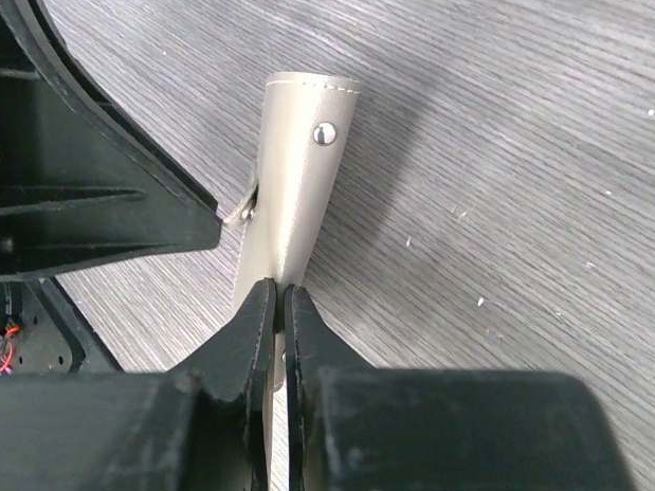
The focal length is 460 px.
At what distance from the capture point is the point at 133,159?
0.472 feet

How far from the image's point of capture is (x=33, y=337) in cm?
31.3

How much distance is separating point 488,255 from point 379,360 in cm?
6.1

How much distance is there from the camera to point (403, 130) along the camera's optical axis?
18.4 cm

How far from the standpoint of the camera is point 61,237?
0.15m

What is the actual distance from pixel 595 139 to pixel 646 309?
55mm

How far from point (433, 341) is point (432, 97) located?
9.4 centimetres

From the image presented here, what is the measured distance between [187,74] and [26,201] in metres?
0.14

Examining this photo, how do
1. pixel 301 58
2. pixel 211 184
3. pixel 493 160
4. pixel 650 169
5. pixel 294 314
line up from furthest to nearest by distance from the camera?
pixel 211 184
pixel 301 58
pixel 493 160
pixel 650 169
pixel 294 314

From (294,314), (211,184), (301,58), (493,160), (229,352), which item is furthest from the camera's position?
(211,184)

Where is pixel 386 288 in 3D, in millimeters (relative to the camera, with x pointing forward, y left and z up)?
(190, -24, -18)

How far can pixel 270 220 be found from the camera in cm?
14.1

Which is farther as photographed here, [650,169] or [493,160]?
[493,160]

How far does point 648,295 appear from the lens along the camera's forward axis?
0.488 ft

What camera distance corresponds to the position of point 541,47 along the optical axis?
159mm

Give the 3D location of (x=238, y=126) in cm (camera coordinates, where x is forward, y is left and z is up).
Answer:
(22.4, 4.5, 5.9)

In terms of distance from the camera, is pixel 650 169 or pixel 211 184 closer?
pixel 650 169

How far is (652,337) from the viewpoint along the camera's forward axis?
5.85 inches

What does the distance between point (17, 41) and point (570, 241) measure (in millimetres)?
175

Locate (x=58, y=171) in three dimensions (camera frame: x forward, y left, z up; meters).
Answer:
(0.135, 0.084, 0.023)

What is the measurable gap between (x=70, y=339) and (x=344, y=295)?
0.21m

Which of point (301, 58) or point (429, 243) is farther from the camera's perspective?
point (301, 58)

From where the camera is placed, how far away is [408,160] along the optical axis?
0.18 m
